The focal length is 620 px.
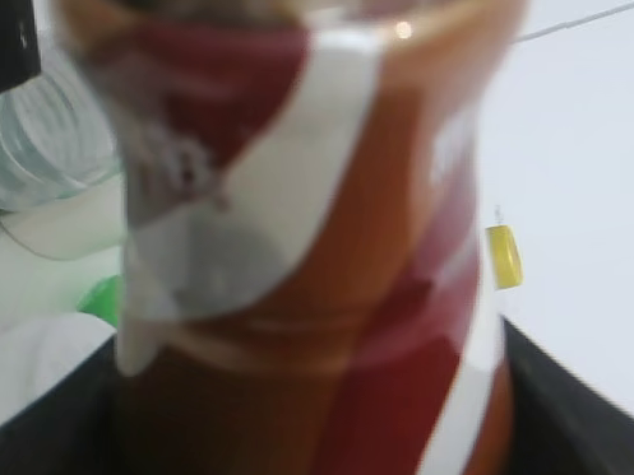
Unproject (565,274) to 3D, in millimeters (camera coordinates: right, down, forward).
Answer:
(182, 27, 459)

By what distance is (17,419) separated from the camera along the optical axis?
0.277ft

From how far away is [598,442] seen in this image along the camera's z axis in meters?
0.076

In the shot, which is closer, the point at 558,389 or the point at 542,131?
the point at 558,389

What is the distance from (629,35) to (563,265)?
188 mm

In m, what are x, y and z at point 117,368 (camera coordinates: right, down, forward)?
(-0.030, 0.020, 0.096)

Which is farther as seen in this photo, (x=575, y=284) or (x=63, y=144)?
(x=575, y=284)

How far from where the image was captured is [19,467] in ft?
0.239

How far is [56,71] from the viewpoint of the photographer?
0.212 m

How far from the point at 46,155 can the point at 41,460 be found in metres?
0.163

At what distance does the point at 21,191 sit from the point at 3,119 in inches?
1.19

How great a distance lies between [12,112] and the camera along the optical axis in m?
0.202

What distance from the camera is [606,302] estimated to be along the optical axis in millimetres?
451

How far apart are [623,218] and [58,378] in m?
0.425

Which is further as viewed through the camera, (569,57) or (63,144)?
(569,57)

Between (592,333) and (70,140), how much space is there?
0.377 m

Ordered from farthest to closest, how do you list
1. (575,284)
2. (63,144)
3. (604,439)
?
(575,284) > (63,144) > (604,439)

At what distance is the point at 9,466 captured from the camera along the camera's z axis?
7.3 centimetres

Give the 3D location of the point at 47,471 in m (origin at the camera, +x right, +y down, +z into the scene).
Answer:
(-0.030, 0.027, 0.072)

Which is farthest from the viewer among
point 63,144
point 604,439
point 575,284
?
point 575,284

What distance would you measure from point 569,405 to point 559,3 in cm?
49.5

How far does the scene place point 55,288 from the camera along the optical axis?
34.4cm

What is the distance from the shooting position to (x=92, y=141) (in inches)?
9.04
